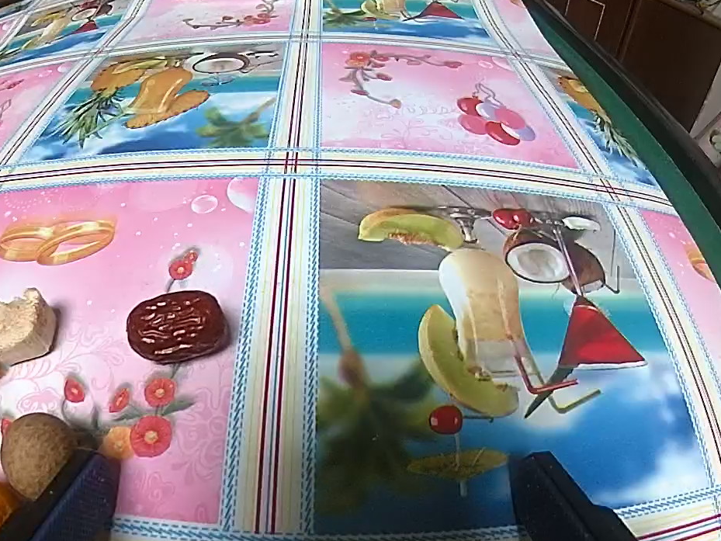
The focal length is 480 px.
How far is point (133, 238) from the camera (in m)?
0.16
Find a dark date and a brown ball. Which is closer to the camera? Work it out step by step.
Dark date: at (179, 326), depth ≈ 12.1 cm
Brown ball: at (37, 442), depth ≈ 9.5 cm
Comparison: 9.5 < 12.1
Answer: brown ball
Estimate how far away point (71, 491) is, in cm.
8.5
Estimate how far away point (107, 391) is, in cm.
12.3
